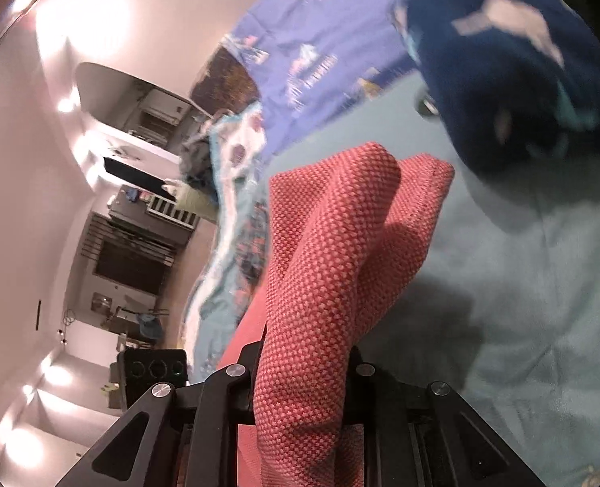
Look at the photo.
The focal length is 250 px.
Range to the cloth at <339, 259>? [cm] 6.6
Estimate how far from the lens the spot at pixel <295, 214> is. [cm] 8.7
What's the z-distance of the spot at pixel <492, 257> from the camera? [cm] 13.0
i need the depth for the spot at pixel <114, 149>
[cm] 225.6
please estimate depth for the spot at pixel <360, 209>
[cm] 6.8
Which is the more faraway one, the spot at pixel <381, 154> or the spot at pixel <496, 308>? spot at pixel <496, 308>
